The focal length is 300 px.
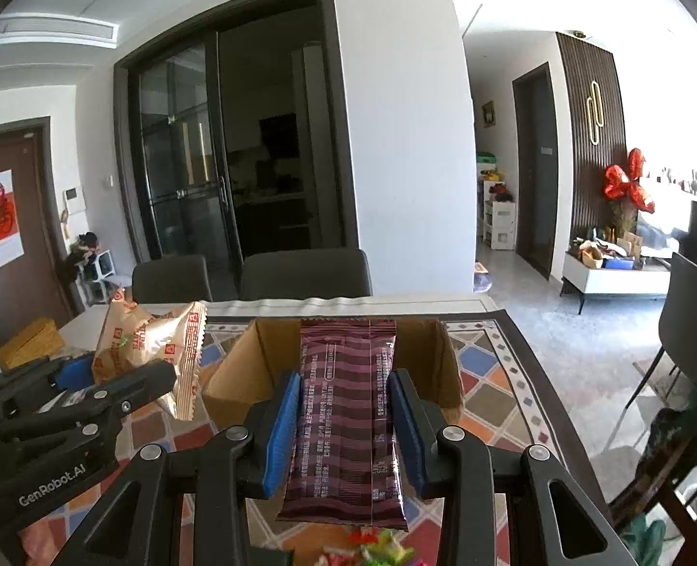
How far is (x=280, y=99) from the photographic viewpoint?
1.537m

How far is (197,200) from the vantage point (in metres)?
1.635

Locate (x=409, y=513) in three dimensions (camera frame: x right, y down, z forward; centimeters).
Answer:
(6.7, 24.4, 24.3)

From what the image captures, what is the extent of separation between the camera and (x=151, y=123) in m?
1.437

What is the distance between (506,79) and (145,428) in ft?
13.379

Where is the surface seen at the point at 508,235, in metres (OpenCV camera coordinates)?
(1.939, -0.590, 3.206)

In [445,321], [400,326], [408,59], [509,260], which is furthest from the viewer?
[509,260]

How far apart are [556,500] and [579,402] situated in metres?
1.652

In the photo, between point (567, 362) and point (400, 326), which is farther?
point (567, 362)

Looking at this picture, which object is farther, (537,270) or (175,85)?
(537,270)

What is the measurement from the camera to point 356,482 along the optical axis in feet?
0.280

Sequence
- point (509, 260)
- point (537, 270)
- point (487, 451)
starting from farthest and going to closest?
1. point (509, 260)
2. point (537, 270)
3. point (487, 451)

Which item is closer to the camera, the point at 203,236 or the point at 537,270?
the point at 203,236

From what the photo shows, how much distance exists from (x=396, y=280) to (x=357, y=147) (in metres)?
0.698

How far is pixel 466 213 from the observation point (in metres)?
1.361

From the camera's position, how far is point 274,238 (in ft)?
9.299

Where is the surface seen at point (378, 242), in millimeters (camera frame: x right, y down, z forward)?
(148, -202, 1471)

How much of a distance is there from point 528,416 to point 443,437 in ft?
1.251

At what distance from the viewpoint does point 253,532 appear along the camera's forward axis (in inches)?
8.85

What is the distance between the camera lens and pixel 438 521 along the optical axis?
22.6cm

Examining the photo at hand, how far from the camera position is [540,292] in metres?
2.219

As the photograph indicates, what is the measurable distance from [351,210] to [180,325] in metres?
1.333

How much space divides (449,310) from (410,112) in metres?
1.021
